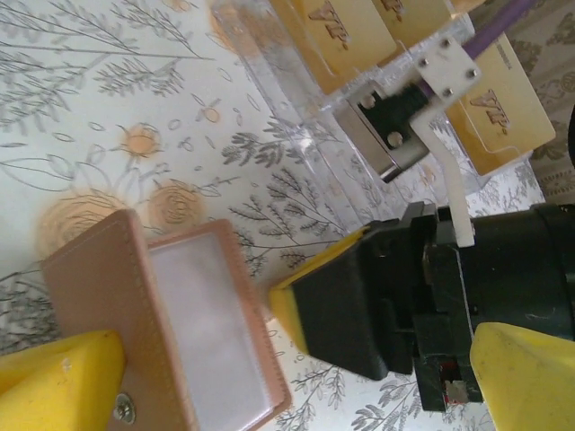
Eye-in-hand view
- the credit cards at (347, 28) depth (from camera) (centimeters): 22.7
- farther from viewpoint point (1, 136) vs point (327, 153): point (327, 153)
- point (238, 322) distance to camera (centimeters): 17.1
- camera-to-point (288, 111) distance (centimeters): 25.0
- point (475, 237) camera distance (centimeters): 14.1
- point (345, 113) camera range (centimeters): 14.2
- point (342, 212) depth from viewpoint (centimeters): 25.4
